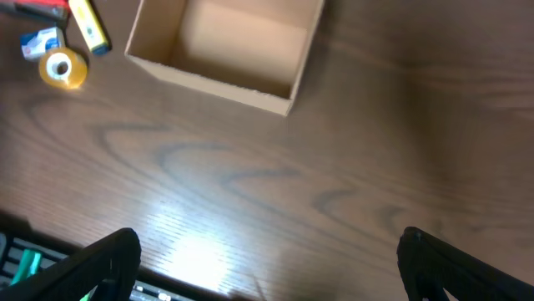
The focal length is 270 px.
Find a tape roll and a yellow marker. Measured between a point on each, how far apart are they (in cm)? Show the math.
Tape roll: pixel (62, 63), depth ~ 37.9 cm
Yellow marker: pixel (93, 34), depth ~ 37.5 cm
Difference in the image plane ~ 6.2 cm
Depth difference = 37.9 - 37.5 = 0.4 cm
Straight-line distance = sqrt(difference in the image plane**2 + depth difference**2) = sqrt(6.2**2 + 0.4**2) = 6.2 cm
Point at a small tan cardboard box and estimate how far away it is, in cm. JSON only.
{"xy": [225, 47], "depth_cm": 38.9}
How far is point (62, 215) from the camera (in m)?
0.38
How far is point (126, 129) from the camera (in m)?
0.39
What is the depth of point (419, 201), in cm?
38.2
